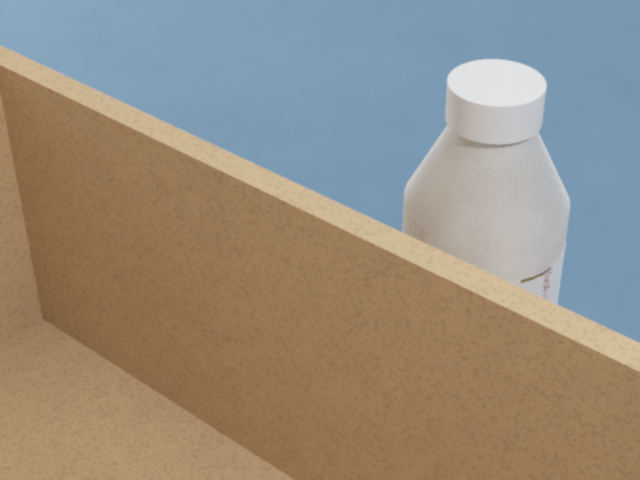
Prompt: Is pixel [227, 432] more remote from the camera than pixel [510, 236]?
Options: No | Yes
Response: Yes

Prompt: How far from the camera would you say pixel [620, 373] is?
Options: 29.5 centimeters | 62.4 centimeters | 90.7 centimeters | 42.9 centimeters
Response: 29.5 centimeters

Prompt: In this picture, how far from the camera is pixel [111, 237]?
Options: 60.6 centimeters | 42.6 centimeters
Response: 42.6 centimeters

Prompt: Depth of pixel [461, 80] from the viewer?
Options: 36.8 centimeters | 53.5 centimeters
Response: 36.8 centimeters

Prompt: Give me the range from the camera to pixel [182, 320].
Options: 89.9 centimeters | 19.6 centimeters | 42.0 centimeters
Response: 42.0 centimeters

